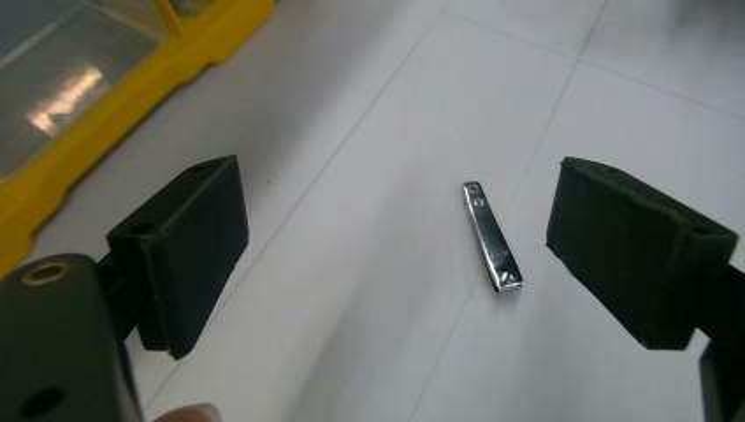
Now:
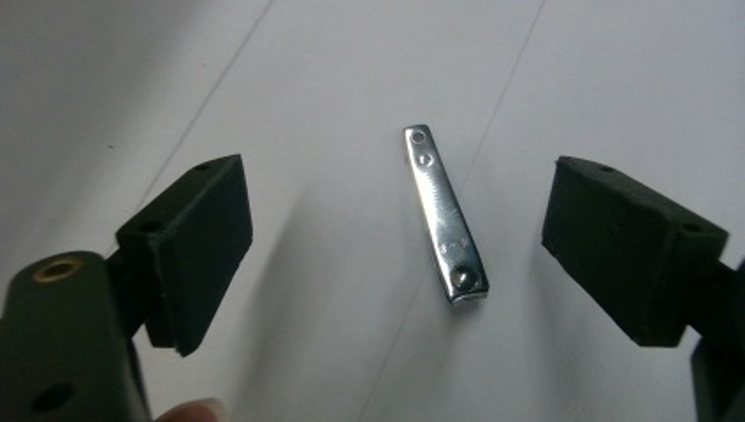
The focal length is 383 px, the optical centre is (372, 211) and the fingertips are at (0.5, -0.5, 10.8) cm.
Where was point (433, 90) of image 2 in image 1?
[482, 161]
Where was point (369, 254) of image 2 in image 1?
[439, 260]
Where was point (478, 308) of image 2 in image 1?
[516, 298]
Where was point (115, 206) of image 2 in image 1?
[268, 220]
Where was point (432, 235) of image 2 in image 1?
[483, 248]
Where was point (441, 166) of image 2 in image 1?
[488, 207]
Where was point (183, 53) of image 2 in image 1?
[317, 128]
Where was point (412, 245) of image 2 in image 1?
[469, 257]
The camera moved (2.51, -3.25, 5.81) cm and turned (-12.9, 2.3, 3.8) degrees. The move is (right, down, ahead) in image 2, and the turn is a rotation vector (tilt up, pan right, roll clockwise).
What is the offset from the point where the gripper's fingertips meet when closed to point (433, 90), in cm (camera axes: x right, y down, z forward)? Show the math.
Same point in image 1: (482, 161)
Lens distortion: small
Corrected for the turn = (482, 161) rotated by (12.9, -2.3, -3.8) degrees = (465, 63)
Disparity in x = 465 - 433 = 32 px
Pixels from centre = 465 - 372 = 93 px
Depth = (focal length * move right - pixels from centre * move ahead) / disparity = (383 * 2.51 - 93 * 5.81) / 32 = (961.33 - 540.33) / 32 = 421 / 32 = 13.2 cm
Right of the camera = (x - centre x) * depth / focal length = (433 - 372) * 13.2 / 383 = 2.1 cm
Down from the camera = (y - centre y) * depth / focal length = (90 - 211) * 13.2 / 383 = -4.2 cm
From the fingertips = (right, down, depth) - fingertips = (2.1, -4.2, 13.2) - (0.5, -0.5, 10.8) = (1.6, -3.7, 2.4) cm
Would closing now pinch that exact spot? no
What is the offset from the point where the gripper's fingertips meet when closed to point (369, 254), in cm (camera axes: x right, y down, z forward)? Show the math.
Same point in image 1: (439, 260)
Lens distortion: small
Corrected for the turn = (439, 260) rotated by (12.9, -2.3, -3.8) degrees = (423, 169)
Disparity in y = 169 - 254 = -85 px
Pixels from centre = 169 - 211 = -42 px
Depth = (focal length * move down - pixels from centre * move ahead) / disparity = (383 * (-3.25) - (-42) * 5.81) / (-85) = (-1244.75 - (-244.02)) / (-85) = -1000.73 / (-85) = 11.8 cm
Right of the camera = (x - centre x) * depth / focal length = (369 - 372) * 11.8 / 383 = -0.1 cm
Down from the camera = (y - centre y) * depth / focal length = (254 - 211) * 11.8 / 383 = 1.3 cm
From the fingertips = (right, down, depth) - fingertips = (-0.1, 1.3, 11.8) - (0.5, -0.5, 10.8) = (-0.6, 1.8, 1.0) cm
Would closing now pinch that exact spot? no
